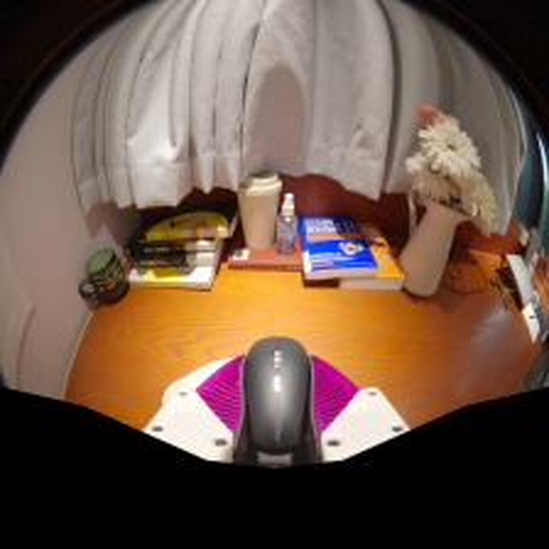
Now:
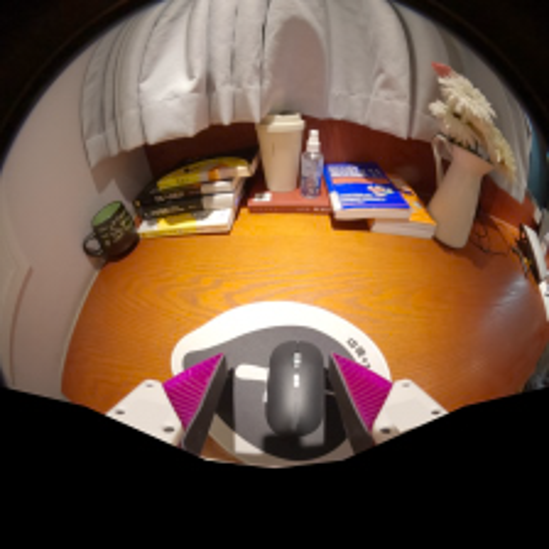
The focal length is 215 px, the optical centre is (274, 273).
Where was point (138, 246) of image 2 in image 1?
[129, 293]
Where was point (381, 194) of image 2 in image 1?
[350, 253]
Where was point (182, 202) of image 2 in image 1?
[168, 256]
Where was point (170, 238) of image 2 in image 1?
[158, 290]
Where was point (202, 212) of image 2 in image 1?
[186, 267]
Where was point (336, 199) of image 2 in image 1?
[308, 260]
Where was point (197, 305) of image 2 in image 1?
[182, 356]
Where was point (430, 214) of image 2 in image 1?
[399, 266]
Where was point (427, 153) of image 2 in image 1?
[403, 202]
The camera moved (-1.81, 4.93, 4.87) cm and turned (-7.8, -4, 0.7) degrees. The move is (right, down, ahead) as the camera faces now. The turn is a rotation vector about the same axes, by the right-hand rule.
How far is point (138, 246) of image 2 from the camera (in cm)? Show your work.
Same point in image 1: (129, 293)
Lens distortion: too large to triangulate
Depth ≈ 38.4 cm
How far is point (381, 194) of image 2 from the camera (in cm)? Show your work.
Same point in image 1: (350, 253)
Lens distortion: too large to triangulate
Depth ≈ 35.5 cm
